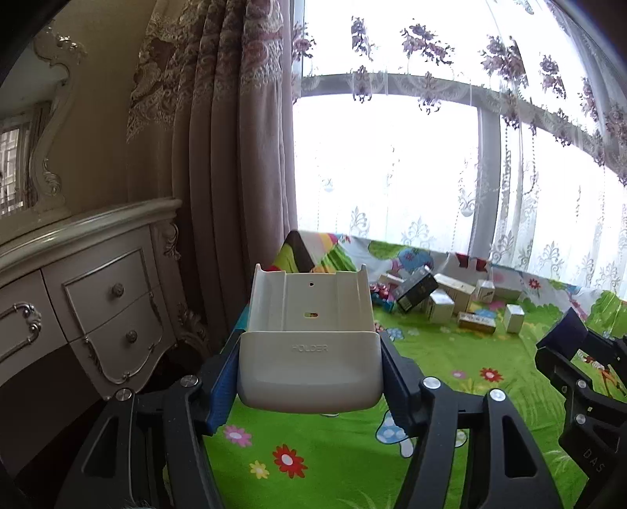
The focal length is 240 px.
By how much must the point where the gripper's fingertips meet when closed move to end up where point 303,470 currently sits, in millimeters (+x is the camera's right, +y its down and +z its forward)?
(-4, 139, 26)

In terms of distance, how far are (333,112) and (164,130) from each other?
0.50 metres

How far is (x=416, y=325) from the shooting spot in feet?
1.25

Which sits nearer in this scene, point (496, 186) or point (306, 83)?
point (496, 186)

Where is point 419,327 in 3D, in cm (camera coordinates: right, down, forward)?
(18.9, 9.8, 37.3)

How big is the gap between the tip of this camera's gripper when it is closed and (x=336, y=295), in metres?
0.03

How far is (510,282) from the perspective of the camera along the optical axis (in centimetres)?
43.9

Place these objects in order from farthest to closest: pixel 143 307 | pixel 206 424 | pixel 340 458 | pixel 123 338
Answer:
pixel 143 307, pixel 123 338, pixel 340 458, pixel 206 424

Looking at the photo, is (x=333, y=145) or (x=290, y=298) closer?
(x=290, y=298)

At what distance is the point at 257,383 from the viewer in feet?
0.28

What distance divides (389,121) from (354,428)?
666mm

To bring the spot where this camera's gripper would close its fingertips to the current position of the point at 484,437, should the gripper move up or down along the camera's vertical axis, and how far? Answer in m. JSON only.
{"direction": "down", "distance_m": 0.017}

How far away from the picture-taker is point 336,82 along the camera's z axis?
0.54 meters

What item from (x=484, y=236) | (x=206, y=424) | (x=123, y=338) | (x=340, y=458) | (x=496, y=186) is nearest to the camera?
(x=206, y=424)

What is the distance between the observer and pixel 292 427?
19.3 cm

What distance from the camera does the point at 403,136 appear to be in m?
0.53

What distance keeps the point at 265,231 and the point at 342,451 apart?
1.442ft

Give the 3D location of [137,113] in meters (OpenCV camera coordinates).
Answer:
(-0.620, -0.568, 0.569)

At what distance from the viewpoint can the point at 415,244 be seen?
2.139ft

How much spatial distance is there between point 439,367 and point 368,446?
16.3 cm

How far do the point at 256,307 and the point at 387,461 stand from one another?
18.9cm

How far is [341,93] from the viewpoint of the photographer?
549 millimetres

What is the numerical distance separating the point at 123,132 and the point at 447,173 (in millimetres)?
1096

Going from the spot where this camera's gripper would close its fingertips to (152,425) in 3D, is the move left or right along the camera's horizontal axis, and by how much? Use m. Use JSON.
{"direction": "left", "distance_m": 0.052}

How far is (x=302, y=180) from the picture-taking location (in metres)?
0.69

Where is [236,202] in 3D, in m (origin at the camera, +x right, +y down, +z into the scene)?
(-0.157, -0.150, 0.502)
